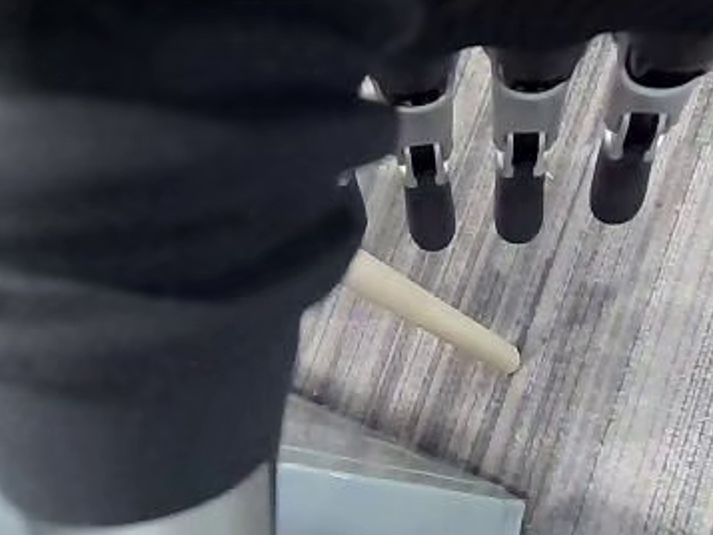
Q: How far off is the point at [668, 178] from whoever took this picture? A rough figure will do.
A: 0.50 m
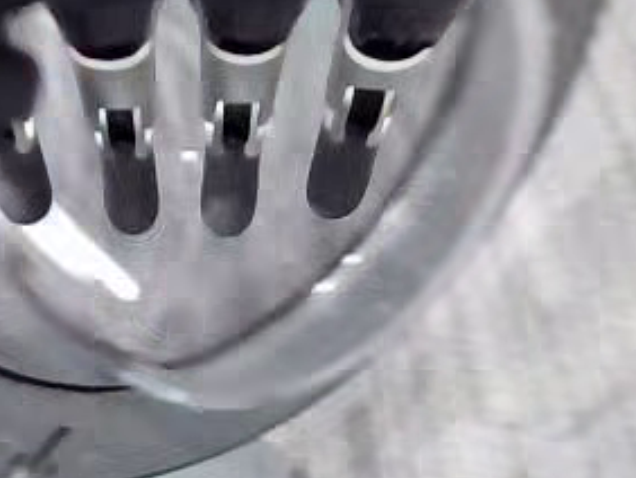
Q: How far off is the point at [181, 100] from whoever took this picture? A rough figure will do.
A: 0.23 m
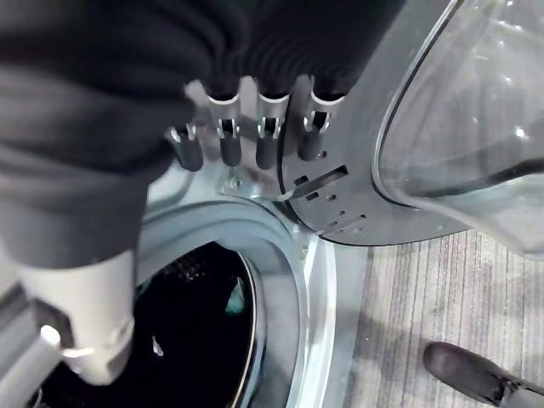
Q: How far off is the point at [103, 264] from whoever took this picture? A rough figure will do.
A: 0.07 m
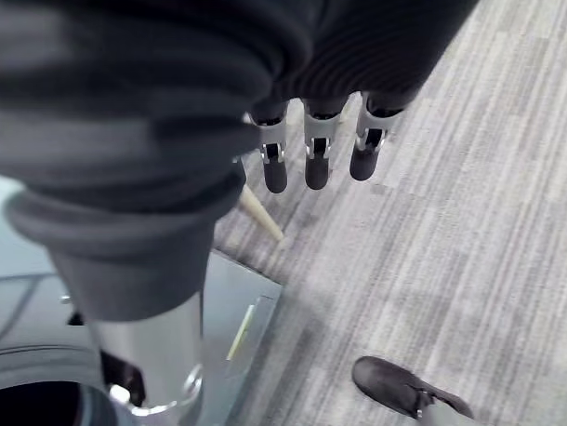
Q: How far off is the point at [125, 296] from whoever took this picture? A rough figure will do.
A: 0.06 m
